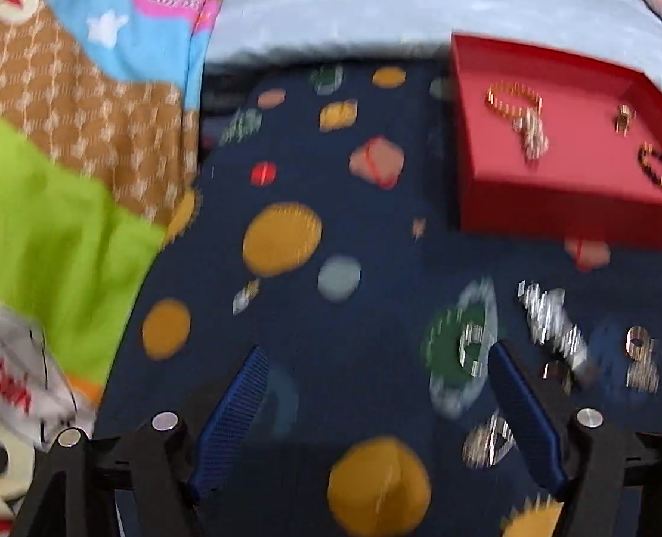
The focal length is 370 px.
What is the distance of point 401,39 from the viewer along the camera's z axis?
1.091 ft

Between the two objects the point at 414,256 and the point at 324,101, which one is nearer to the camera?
the point at 414,256

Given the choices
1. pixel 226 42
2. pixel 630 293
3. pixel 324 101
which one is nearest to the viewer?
pixel 630 293

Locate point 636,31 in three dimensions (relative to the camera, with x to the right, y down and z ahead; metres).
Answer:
(0.567, -0.450, 0.400)

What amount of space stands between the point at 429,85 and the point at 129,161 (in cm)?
30.5

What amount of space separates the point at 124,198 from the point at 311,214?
18.1 cm

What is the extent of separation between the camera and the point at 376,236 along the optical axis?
0.743 feet

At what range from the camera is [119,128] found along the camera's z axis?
290 millimetres

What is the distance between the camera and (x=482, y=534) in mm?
124

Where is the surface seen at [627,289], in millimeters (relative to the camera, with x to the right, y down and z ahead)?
(186, 17, 177)

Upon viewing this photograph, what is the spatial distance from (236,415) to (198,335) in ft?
0.396

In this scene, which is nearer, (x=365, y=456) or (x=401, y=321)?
(x=365, y=456)

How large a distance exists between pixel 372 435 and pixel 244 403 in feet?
0.283

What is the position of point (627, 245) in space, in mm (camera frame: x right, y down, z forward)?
(202, -13, 191)

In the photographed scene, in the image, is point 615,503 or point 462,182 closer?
point 615,503

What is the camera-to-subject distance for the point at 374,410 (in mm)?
167

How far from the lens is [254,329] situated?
19.9cm

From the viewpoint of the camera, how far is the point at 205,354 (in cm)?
19.4

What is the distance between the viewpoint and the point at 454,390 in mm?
166

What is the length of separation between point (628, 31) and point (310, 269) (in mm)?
715

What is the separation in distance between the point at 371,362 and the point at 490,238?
10.8 cm

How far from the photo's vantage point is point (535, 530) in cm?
11.8

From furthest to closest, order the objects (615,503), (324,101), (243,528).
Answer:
(324,101), (243,528), (615,503)
